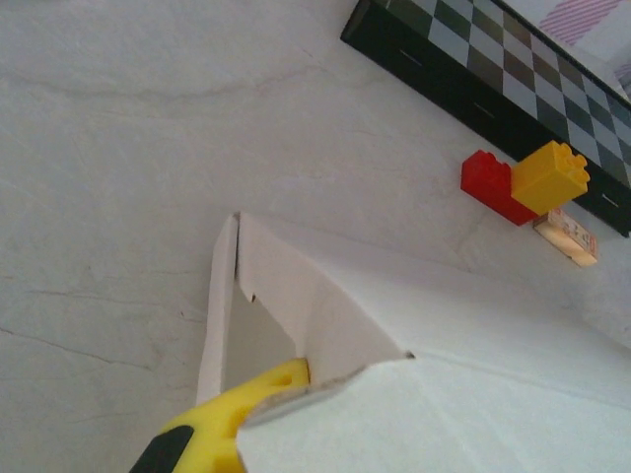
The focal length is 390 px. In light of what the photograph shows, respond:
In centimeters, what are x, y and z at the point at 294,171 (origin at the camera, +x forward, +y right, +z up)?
(23.6, -0.9, 4.0)

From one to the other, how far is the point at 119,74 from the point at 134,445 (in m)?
0.186

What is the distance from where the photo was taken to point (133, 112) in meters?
0.205

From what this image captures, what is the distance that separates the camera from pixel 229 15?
0.897ft

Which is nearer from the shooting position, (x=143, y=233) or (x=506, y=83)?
(x=143, y=233)

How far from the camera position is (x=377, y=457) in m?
0.057

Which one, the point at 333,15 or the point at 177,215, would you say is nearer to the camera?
the point at 177,215

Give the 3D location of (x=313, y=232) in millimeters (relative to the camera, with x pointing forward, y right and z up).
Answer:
(220, 2, 3)

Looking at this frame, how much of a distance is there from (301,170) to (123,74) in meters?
0.113

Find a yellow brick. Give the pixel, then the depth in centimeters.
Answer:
(549, 176), 27.4 centimeters

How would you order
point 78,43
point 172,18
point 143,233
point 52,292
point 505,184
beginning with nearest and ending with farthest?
1. point 52,292
2. point 143,233
3. point 78,43
4. point 172,18
5. point 505,184

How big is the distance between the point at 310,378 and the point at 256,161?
0.167 m

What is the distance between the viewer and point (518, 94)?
1.099ft

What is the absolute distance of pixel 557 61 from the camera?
1.369ft

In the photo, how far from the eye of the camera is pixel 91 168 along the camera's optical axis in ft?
0.595

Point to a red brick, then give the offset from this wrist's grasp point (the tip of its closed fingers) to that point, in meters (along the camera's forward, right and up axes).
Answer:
(490, 183), offset (0.202, 0.137, 0.077)

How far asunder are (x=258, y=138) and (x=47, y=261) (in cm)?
13.0

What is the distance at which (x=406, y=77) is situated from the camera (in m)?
0.331

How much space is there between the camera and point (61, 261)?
0.522ft
